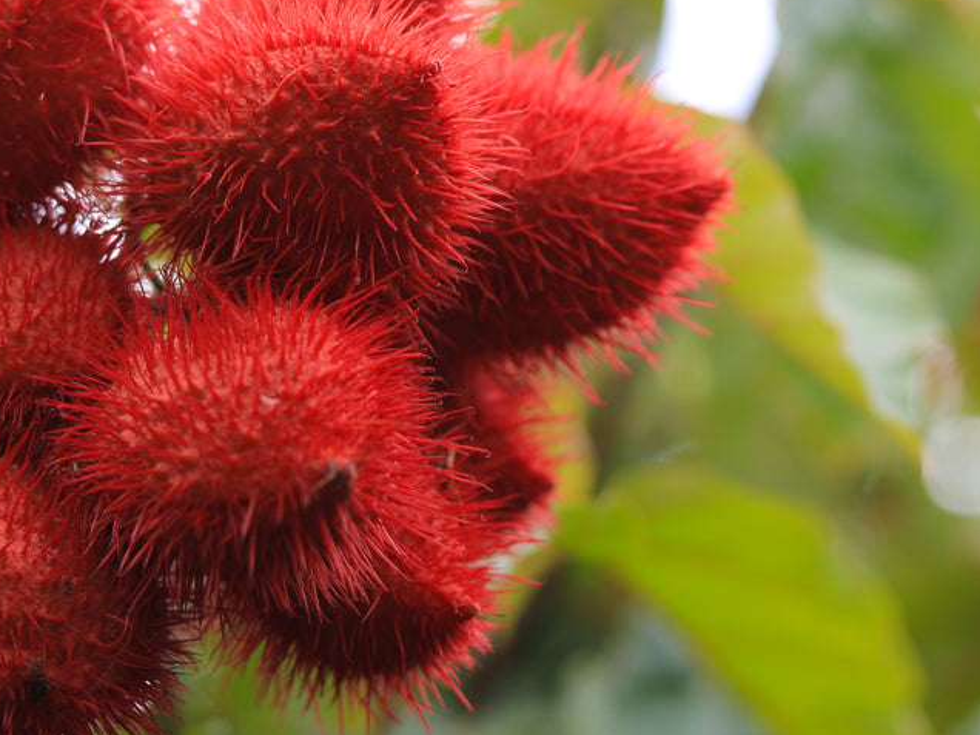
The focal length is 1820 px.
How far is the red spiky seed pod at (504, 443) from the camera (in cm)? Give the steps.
Edges: (491, 369), (510, 541)
Actual size ≈ 2.2 cm
Size in pixels = √((510 - 491)² + (541 - 369)²) = 173 px
Distance = focal length × actual size / size in pixels = 1820 × 2.2 / 173 = 23.1 cm
